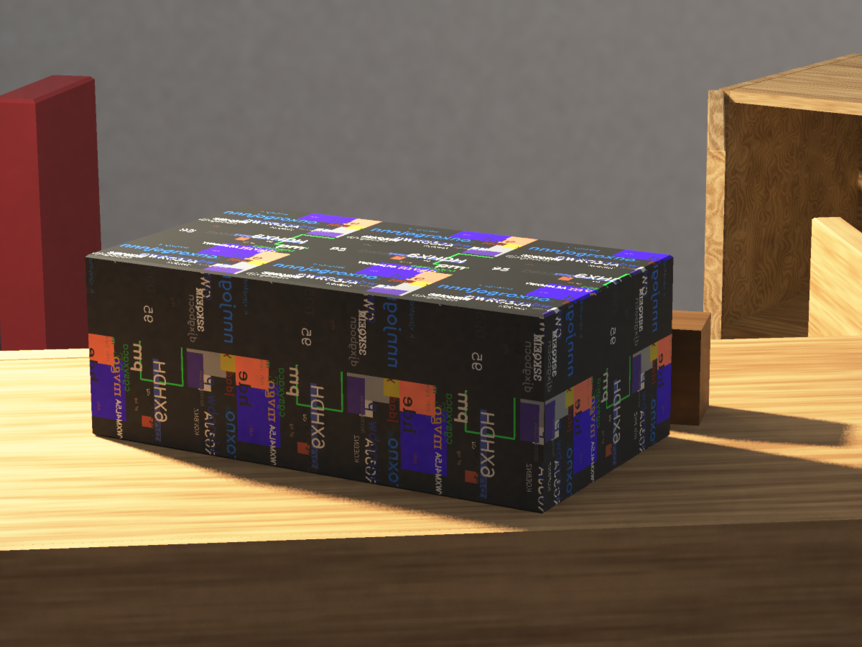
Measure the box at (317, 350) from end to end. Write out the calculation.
Real size ≈ 19.3 cm
Edges: (88, 324), (670, 391)
Size in the image = √((670 − 88)² + (391 − 324)²) = 586 px
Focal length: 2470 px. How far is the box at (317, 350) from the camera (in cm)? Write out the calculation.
Distance from the camera = focal length × real size / size in the image = 2470 × 19.3 / 586 = 81.3 cm
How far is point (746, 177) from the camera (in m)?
2.274
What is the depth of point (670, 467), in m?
0.789
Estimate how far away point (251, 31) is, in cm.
541.2
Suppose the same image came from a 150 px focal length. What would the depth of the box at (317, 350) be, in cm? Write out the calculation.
Distance from the camera = focal length × real size / size in the image = 150 × 19.3 / 586 = 4.9 cm
